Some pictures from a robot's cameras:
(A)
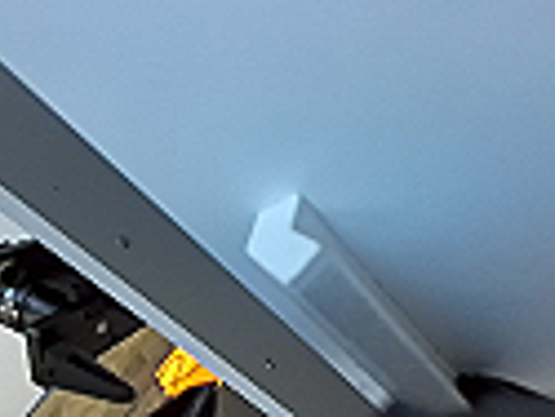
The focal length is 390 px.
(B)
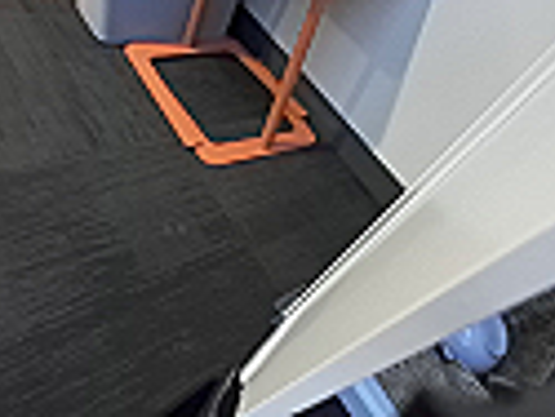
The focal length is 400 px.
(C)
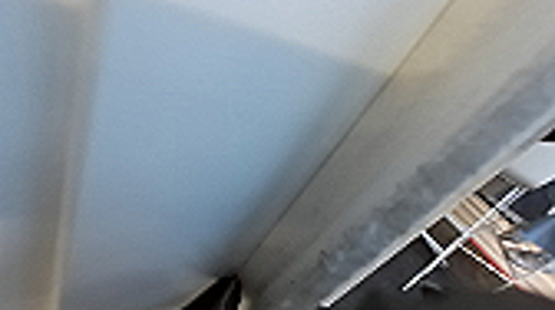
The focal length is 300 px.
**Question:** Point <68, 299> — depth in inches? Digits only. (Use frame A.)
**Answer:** 12.0

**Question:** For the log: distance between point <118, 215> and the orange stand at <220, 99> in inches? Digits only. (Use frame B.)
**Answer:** 19.6

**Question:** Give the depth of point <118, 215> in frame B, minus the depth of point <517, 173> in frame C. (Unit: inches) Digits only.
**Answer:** -15.7

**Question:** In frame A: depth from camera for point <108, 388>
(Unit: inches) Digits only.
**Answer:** 10.7

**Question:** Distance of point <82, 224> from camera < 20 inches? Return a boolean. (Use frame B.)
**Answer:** false

